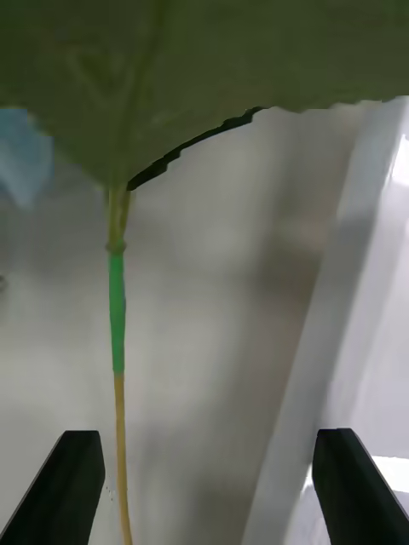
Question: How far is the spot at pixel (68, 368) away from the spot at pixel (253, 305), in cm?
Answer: 8.1 centimetres

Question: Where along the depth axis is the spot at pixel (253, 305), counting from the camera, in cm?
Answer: 14.1 centimetres

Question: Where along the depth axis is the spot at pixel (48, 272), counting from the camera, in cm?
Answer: 13.3 centimetres

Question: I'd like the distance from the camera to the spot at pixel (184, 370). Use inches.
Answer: 5.6 inches

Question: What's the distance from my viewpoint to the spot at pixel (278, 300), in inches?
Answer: 5.6 inches

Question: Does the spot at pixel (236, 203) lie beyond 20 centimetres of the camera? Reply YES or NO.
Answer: NO

